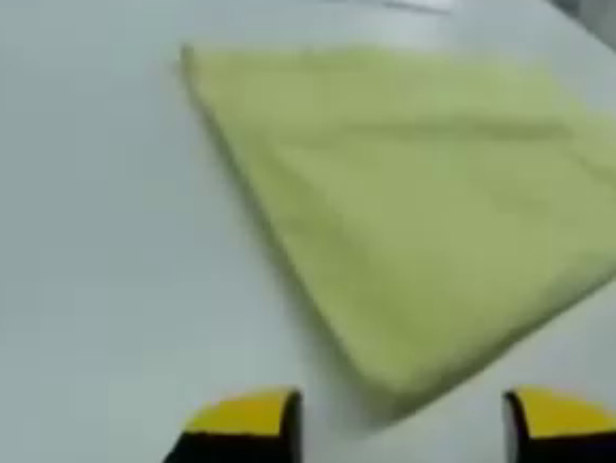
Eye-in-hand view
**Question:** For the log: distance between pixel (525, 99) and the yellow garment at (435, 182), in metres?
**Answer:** ~0.17 m

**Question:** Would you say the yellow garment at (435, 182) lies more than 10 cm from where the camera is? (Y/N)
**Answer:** Y

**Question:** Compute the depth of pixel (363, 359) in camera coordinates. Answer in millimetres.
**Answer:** ~146 mm

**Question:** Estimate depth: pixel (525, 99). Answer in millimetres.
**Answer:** ~319 mm

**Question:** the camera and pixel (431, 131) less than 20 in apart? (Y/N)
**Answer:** Y

